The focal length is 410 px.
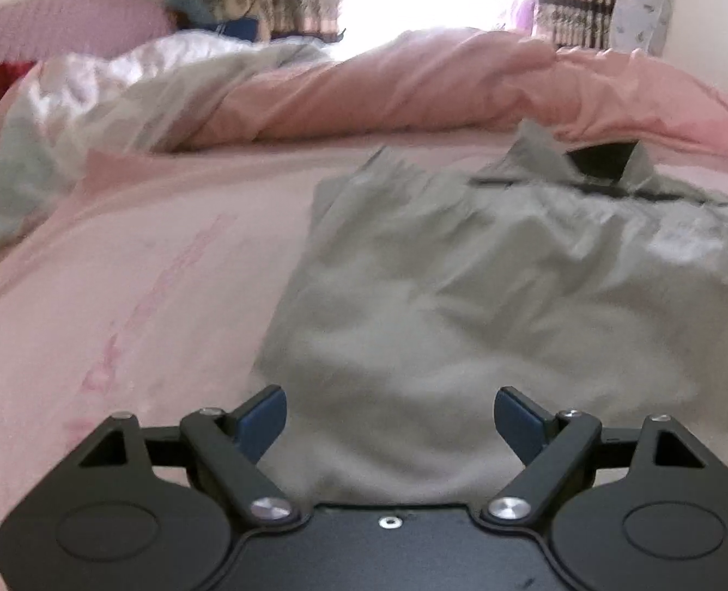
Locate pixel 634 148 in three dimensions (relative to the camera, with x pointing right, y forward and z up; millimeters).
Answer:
(303, 363, 168)

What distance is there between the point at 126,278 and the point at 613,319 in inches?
13.80

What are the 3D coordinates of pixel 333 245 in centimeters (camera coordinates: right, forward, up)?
(-1.8, 24.3, 3.0)

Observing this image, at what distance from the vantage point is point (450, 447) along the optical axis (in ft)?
0.516

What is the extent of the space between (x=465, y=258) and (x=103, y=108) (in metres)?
0.605

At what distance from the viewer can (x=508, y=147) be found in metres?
0.519

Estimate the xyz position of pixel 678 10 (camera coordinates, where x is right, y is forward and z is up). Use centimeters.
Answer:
(170.8, 129.2, 160.6)

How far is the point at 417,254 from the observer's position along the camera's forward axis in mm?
251

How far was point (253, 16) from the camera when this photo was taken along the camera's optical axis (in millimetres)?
1688

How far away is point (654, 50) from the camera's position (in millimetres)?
1564

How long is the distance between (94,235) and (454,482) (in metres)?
0.403

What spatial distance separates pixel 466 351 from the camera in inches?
7.74

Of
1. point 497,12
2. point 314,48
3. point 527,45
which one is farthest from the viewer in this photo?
point 497,12

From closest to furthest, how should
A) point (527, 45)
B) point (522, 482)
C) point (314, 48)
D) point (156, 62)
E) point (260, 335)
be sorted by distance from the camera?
point (522, 482) → point (260, 335) → point (527, 45) → point (314, 48) → point (156, 62)

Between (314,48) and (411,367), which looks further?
(314,48)

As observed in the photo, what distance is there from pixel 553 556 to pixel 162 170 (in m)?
0.555

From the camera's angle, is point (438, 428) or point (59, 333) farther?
point (59, 333)

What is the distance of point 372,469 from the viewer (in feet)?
0.500

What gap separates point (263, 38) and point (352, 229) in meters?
2.018

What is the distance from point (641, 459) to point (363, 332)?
146mm

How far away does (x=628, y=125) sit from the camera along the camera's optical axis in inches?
22.05

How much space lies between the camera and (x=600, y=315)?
20.0 cm
